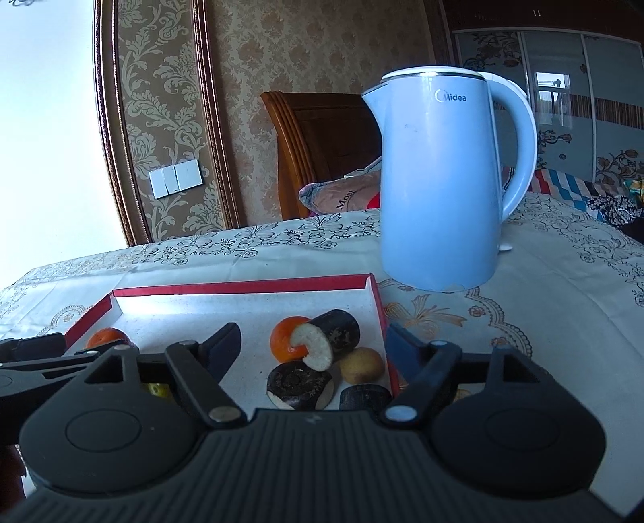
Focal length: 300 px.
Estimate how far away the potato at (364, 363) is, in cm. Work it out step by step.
Physical size ≈ 3.0 cm
Endpoints: (340, 370), (382, 359)
Size in pixels = √((382 − 340)² + (370 − 359)²) = 43 px
Distance = focal length × physical size ÷ size in pixels = 300 × 3.0 ÷ 43 = 20.9 cm
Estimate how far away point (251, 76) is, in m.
1.04
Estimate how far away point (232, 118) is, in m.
1.02
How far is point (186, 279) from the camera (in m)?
0.40
